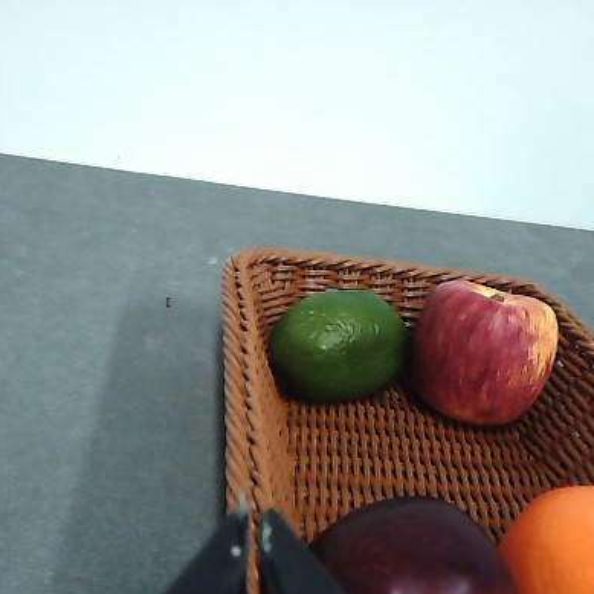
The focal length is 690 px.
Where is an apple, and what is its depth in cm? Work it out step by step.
Pixel: (486, 342)
Edge pixels: (414, 338), (551, 372)
Size in the image = √((551 − 414)² + (372 − 338)²) = 141 px
Real size ≈ 6.8 cm
Distance from the camera = focal length × real size / size in the image = 690 × 6.8 / 141 = 33.3 cm
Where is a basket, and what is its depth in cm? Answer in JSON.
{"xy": [312, 461], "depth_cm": 32.7}
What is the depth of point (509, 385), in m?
0.34
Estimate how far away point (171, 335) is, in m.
0.43
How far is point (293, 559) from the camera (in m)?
0.10
